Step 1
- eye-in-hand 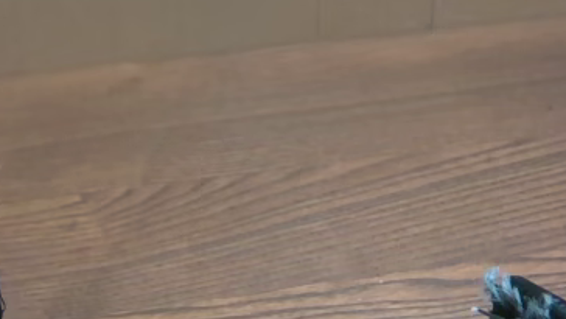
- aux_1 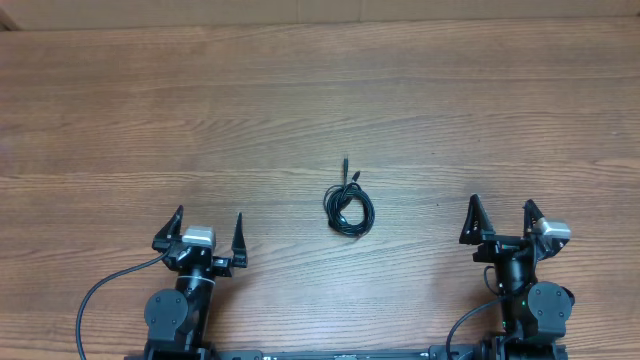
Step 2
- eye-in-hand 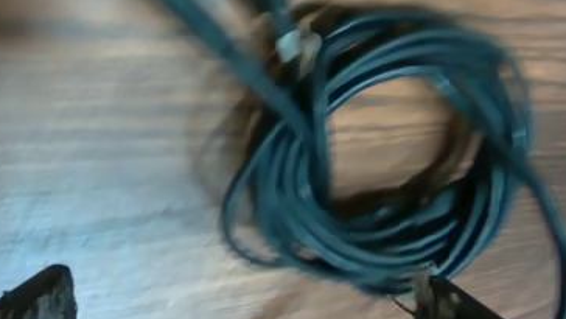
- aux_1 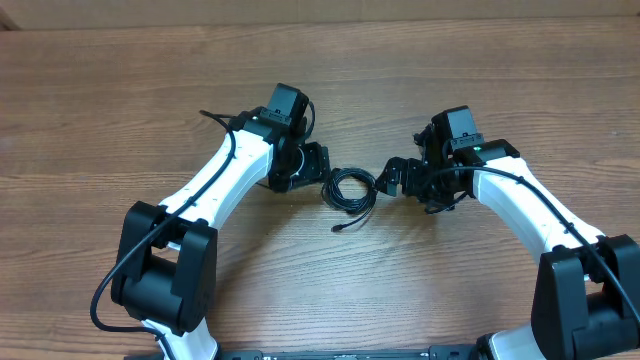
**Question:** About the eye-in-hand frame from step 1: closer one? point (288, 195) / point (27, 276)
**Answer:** Measured from the camera, the closer of point (288, 195) and point (27, 276) is point (27, 276).

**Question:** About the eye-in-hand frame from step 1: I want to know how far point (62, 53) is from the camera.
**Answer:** Along the camera's viewing axis, point (62, 53) is 22.8 inches out.

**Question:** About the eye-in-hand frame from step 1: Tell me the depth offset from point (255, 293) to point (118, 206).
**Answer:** The depth of point (118, 206) exceeds that of point (255, 293) by 2.7 inches.

